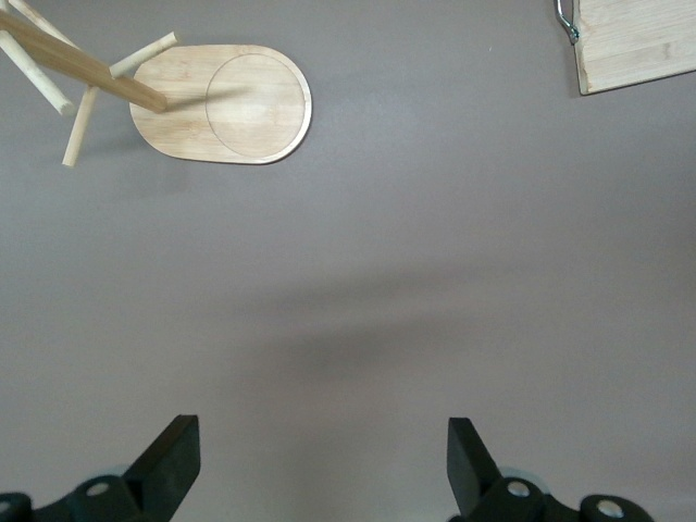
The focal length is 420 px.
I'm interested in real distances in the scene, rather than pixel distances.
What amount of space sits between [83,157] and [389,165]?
1.259ft

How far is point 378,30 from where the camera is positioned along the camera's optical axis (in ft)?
1.628

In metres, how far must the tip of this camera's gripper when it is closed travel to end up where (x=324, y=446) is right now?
0.474

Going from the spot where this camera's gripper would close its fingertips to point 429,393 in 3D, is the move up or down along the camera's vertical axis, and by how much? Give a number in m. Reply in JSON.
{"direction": "down", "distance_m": 0.113}

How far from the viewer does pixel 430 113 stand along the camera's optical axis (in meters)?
0.514

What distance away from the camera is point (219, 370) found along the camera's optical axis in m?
0.574

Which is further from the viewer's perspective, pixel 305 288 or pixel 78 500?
pixel 305 288

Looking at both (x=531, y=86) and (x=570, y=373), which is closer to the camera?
(x=531, y=86)

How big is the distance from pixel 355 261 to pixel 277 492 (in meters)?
0.358

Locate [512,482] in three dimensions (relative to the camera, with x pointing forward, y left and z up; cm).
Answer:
(10.8, -4.2, -5.6)

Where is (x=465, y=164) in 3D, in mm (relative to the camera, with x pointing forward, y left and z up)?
(525, -143, 126)

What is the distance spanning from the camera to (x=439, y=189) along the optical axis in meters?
0.530

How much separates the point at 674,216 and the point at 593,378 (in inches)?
9.35

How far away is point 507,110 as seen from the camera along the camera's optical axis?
51.3 cm

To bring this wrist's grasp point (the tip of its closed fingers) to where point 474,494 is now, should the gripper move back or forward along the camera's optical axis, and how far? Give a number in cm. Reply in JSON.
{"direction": "back", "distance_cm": 4.7}

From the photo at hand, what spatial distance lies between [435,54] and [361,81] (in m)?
0.093

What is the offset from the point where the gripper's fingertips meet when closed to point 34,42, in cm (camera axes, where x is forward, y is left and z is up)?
(12.9, 21.2, 21.8)

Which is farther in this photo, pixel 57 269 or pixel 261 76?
pixel 57 269

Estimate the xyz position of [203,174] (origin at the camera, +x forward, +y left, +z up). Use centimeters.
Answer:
(52.7, 18.5, 11.5)

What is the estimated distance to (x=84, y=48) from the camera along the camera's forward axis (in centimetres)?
50.0

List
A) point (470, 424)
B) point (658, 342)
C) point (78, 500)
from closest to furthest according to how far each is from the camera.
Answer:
point (78, 500), point (470, 424), point (658, 342)

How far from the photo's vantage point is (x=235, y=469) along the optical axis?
60.2cm

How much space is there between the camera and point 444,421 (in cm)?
58.9

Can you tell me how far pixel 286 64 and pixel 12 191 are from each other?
38.3 cm

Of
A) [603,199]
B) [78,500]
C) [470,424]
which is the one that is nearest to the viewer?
[78,500]

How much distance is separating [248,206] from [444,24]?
32.1 centimetres

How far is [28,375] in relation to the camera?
0.575m
